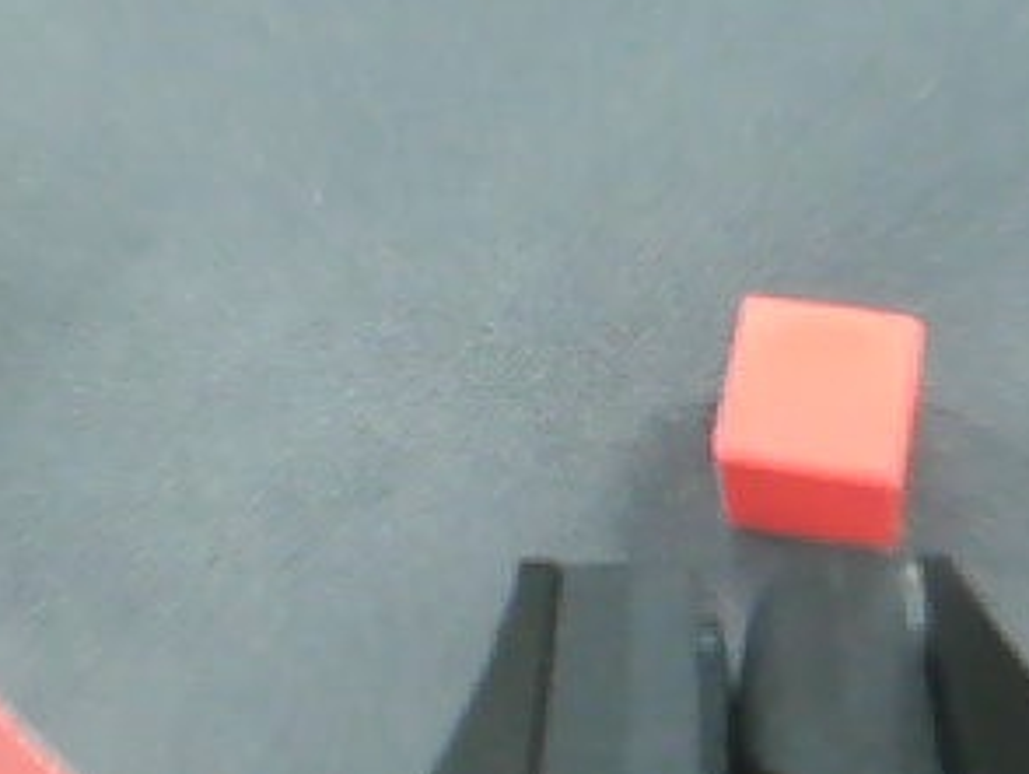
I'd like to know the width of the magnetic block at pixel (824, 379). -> Maybe 3.6 cm.
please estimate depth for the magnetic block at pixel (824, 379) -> 32.5 cm, roughly.
